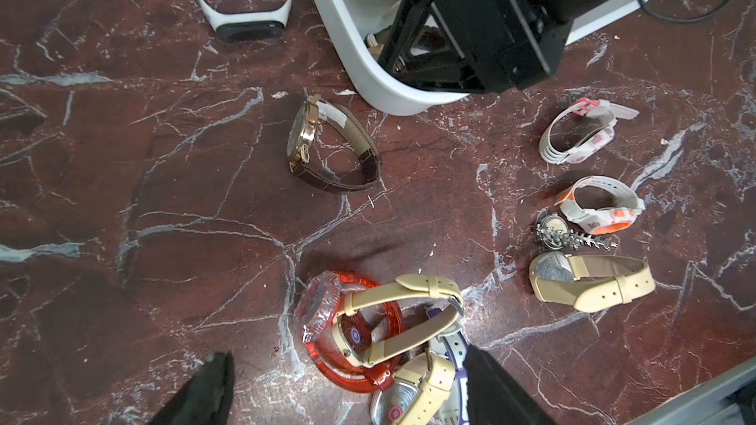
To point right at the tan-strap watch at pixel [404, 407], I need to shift 3.6 centimeters right and 12.5 centimeters down.
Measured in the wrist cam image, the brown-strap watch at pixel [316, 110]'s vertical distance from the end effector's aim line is 3.7 centimeters up.
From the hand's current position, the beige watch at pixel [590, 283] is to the right.
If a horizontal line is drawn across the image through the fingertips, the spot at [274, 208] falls above it.
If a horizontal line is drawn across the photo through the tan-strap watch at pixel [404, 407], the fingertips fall above it.
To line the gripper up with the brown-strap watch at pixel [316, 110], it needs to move 2.0 centimeters left.
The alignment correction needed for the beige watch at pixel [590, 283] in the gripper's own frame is 15.8 centimeters right and 5.9 centimeters down.
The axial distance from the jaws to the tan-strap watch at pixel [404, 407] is 6.0 centimeters.
